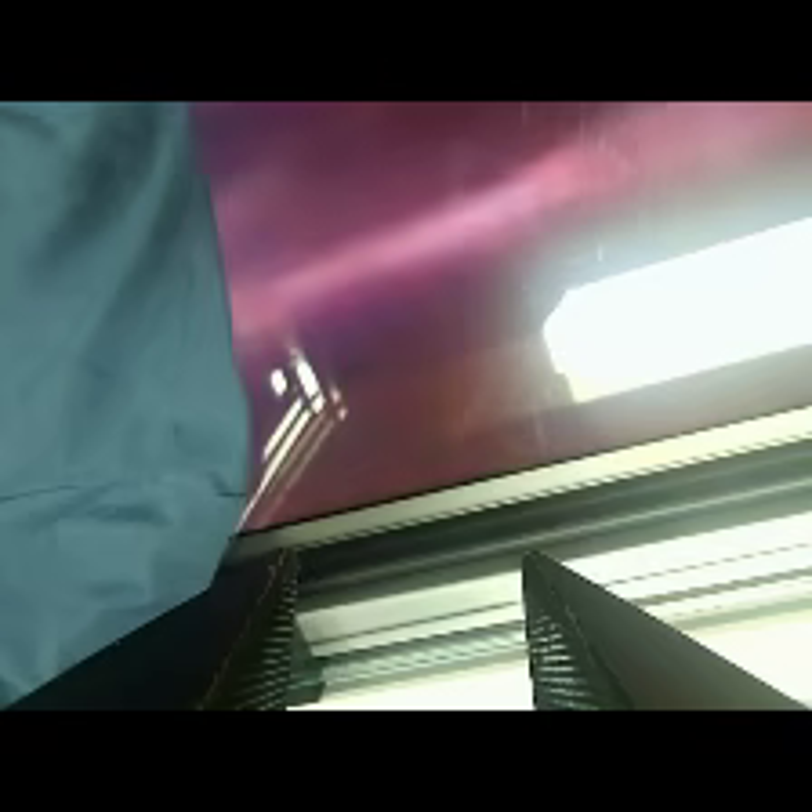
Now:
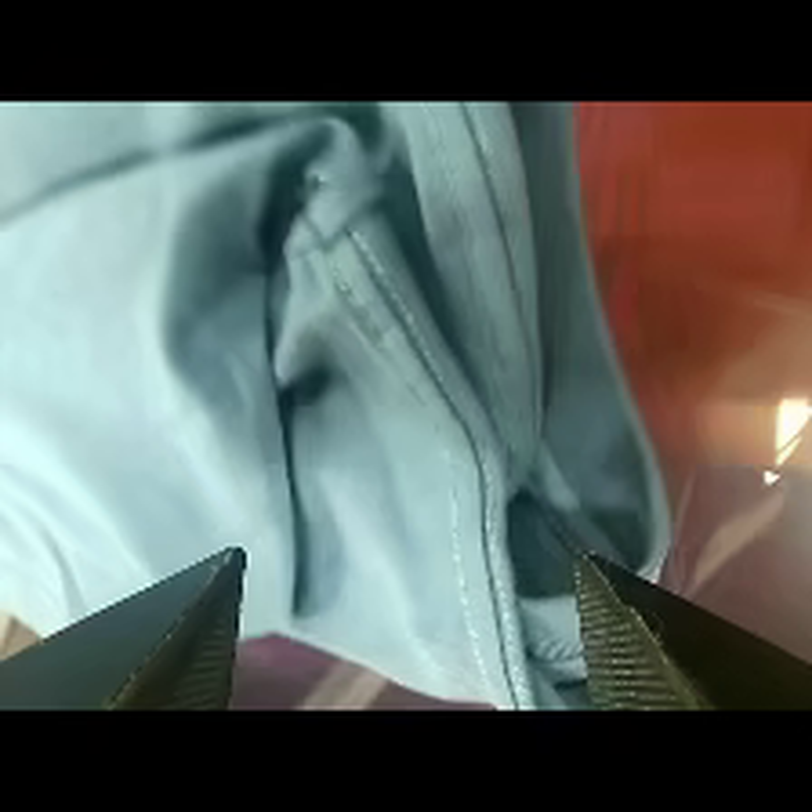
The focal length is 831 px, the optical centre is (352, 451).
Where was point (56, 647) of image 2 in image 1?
on the gripper
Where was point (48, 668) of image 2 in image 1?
on the gripper
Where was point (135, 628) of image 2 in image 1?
on the gripper
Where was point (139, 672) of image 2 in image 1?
on the gripper
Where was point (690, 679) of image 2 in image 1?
on the gripper
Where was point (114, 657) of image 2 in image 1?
on the gripper
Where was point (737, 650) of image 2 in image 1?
on the gripper
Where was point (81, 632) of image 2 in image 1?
on the gripper
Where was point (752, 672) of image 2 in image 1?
on the gripper
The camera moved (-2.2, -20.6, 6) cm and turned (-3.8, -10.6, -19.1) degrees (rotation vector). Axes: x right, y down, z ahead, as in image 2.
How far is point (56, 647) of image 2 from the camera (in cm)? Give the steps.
In image 1: it moves with the camera, so can't triangulate
Depth: about 11.5 cm
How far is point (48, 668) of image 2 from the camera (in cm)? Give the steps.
In image 1: it moves with the camera, so can't triangulate
Depth: about 10.8 cm
